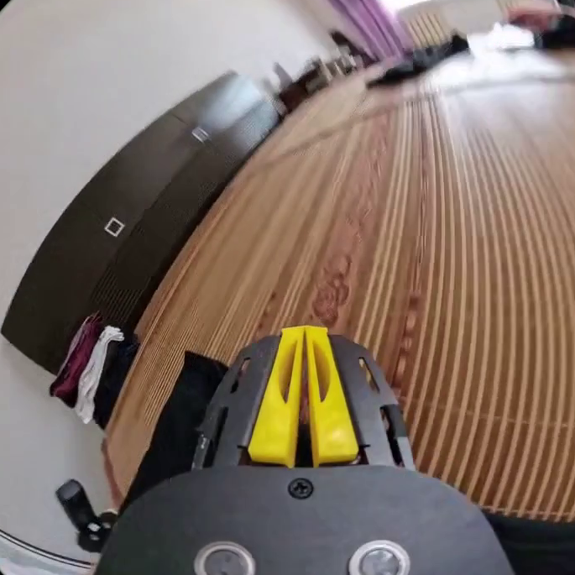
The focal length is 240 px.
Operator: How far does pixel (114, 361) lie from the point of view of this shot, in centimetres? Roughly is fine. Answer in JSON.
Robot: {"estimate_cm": 111}
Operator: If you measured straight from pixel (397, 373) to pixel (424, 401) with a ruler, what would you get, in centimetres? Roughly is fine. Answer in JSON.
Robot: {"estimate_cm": 7}
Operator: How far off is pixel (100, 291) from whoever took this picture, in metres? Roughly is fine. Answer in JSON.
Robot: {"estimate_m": 1.14}
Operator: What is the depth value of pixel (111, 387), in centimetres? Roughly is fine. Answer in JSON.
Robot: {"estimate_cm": 107}
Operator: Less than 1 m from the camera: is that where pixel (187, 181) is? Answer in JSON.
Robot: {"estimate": false}
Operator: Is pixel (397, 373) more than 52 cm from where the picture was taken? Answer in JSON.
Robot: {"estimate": false}
